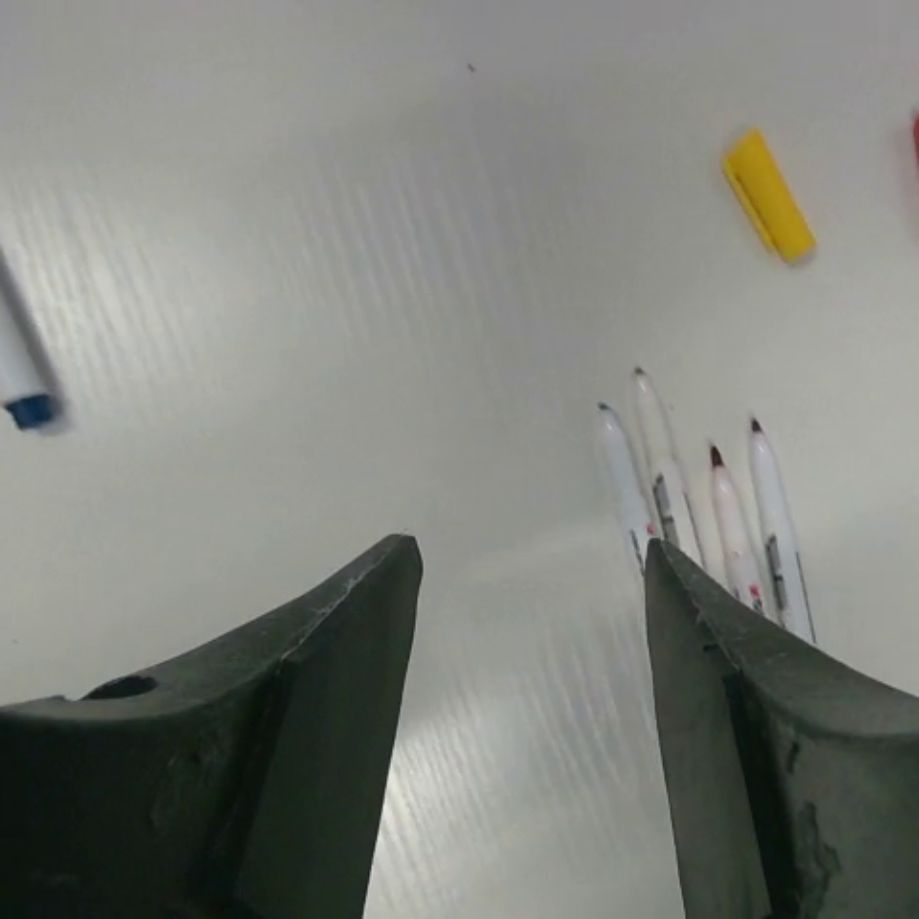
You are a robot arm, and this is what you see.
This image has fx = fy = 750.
Give the true size of the yellow cap located at (751, 171) along its longest axis.
A) 0.041 m
B) 0.135 m
C) 0.075 m
-> A
I'd like the distance from the camera to the yellow cap located at (751, 171).
A) 0.592 m
B) 0.234 m
C) 0.372 m
D) 0.147 m
-> B
How far is the yellow cap located at (751, 171) to the blue pen cap located at (33, 412)?
A) 0.132 m
B) 0.218 m
-> B
